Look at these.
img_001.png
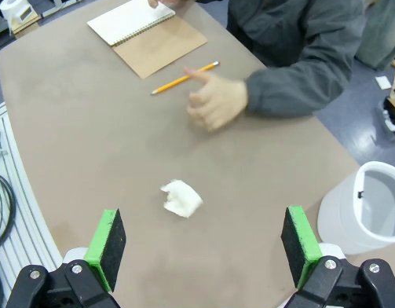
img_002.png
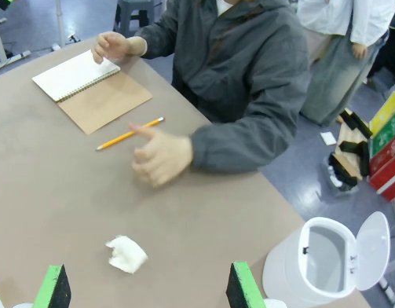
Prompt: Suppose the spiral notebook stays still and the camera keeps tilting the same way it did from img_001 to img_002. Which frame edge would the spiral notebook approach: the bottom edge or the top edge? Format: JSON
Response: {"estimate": "the bottom edge"}

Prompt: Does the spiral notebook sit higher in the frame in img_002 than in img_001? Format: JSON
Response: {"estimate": "no"}

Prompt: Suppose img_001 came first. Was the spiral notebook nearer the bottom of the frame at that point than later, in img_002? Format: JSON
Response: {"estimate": "no"}

